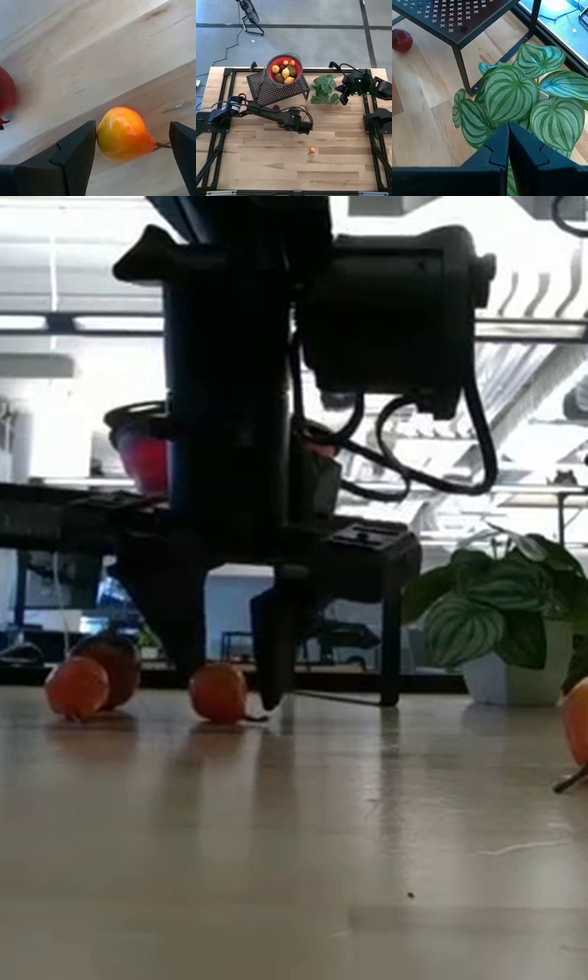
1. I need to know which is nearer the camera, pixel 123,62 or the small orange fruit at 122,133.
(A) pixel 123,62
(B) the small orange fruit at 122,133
(B)
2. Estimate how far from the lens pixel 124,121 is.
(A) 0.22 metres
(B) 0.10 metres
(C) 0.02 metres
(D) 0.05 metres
(B)
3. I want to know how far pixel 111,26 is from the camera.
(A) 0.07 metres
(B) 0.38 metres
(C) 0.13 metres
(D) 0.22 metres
(C)
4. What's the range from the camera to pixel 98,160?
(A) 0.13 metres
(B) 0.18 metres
(A)
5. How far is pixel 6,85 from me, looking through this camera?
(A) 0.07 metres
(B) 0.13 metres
(B)
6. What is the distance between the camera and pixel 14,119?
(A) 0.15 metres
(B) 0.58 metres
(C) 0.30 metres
(A)
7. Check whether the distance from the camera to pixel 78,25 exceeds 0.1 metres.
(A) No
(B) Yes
(B)
